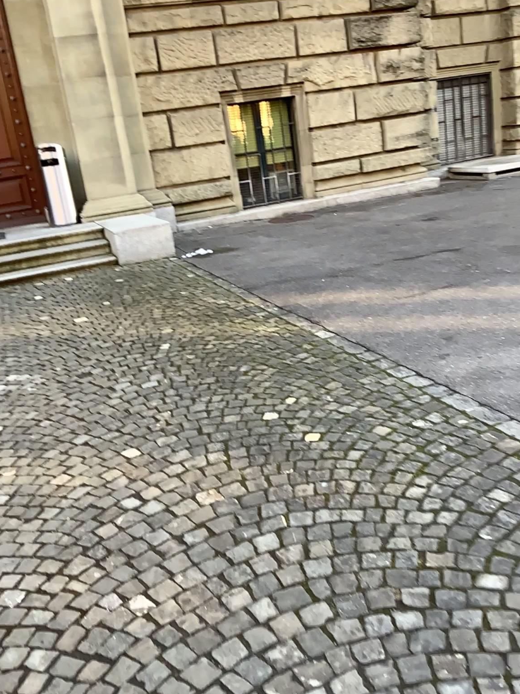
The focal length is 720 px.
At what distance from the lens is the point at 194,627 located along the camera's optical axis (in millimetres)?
2226

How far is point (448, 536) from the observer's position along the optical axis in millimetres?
2475

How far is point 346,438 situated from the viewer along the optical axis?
3.28 metres

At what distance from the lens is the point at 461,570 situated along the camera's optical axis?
229 centimetres

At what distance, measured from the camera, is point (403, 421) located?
3380 millimetres

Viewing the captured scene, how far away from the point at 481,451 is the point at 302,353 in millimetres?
1628

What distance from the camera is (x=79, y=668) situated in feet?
6.96

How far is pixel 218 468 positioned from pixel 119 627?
1.00 metres

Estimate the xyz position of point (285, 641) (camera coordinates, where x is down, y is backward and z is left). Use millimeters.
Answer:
(864, -2116, -76)

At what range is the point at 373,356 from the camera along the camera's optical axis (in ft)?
13.9

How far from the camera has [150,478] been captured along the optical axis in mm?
3165

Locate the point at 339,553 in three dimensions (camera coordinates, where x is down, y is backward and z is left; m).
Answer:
(0.71, -2.47, -0.27)

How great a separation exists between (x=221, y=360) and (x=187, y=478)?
147 centimetres

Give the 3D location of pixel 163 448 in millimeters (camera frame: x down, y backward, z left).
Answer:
(482, -3429, 457)

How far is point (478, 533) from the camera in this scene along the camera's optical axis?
247cm
